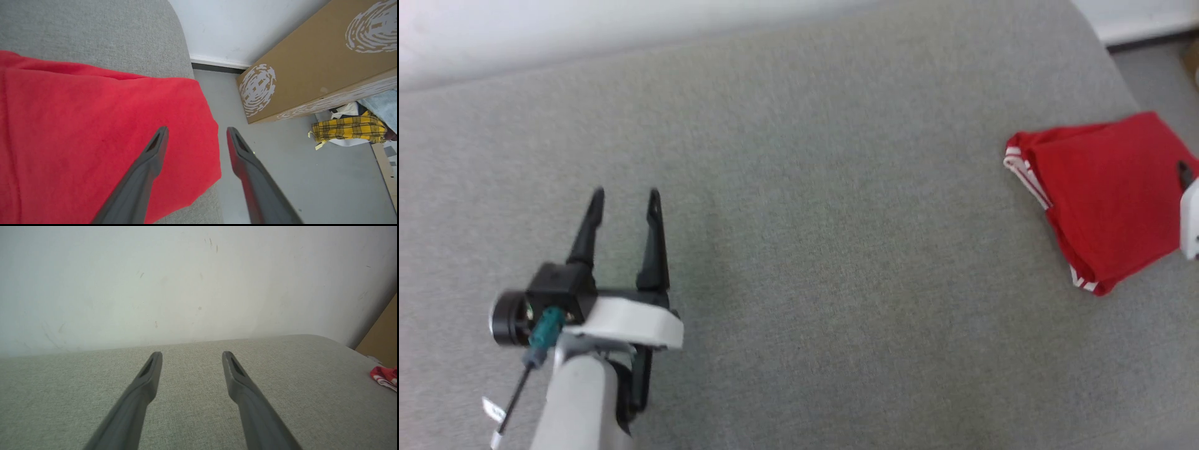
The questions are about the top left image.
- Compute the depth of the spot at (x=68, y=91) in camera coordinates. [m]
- 0.126 m
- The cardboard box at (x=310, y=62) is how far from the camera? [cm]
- 47.6 cm
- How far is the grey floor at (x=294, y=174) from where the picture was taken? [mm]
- 719 mm
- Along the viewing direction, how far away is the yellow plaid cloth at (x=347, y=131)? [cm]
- 71.6 cm
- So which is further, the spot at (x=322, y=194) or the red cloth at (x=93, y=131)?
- the spot at (x=322, y=194)
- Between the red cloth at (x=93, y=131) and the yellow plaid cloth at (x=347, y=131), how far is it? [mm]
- 1011 mm
